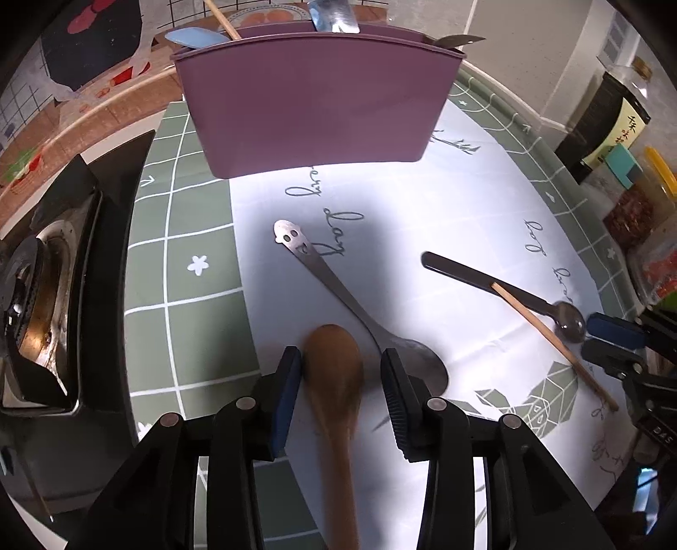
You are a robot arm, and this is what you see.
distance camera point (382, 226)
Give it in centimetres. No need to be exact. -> Point (382, 226) sits about 17 cm away.
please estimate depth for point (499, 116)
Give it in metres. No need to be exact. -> The camera is 0.26 m from point (499, 116).
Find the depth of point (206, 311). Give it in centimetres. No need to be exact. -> About 13 cm.
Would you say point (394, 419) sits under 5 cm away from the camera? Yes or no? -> no
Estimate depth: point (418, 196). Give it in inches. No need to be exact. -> It's roughly 7 in from the lens.
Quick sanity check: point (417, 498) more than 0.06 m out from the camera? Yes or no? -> yes
